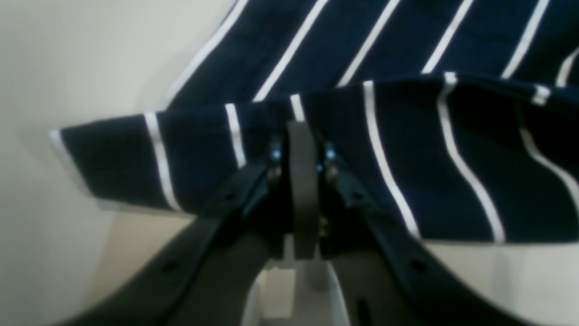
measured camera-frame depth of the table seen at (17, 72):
0.137 meters.
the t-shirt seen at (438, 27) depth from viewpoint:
0.150 meters.
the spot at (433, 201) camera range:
0.131 meters.
